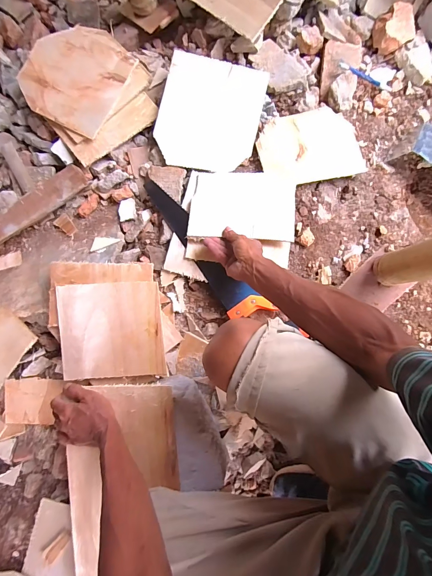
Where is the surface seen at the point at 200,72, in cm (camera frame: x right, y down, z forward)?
(-3.4, -47.4, 65.7)

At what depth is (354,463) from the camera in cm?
36.6

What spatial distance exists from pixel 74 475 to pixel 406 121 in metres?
1.044

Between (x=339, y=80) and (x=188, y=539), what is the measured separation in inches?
35.43

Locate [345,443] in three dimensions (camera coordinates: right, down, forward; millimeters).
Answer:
(154, 185, 355)

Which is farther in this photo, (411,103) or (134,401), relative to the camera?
(411,103)

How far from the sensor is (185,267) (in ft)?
2.102

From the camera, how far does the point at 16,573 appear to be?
598 millimetres

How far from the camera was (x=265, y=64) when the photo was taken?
0.664m

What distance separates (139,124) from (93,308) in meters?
0.426

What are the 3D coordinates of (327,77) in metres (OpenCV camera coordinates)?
(0.254, -0.479, 0.679)

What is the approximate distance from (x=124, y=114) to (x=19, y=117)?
0.266 metres

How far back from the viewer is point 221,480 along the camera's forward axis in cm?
53.7

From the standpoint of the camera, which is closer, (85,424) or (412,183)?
(85,424)

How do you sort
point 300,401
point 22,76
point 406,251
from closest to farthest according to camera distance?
point 300,401 → point 406,251 → point 22,76

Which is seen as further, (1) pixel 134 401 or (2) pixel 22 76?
(2) pixel 22 76

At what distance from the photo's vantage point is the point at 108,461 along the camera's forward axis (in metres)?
0.448

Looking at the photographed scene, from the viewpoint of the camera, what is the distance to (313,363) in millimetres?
372

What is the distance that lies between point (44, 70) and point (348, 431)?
2.936ft

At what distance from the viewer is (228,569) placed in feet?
1.257

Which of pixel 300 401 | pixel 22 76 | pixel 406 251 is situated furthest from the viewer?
pixel 22 76

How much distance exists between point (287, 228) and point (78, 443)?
1.840 feet

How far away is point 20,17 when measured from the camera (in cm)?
74.1
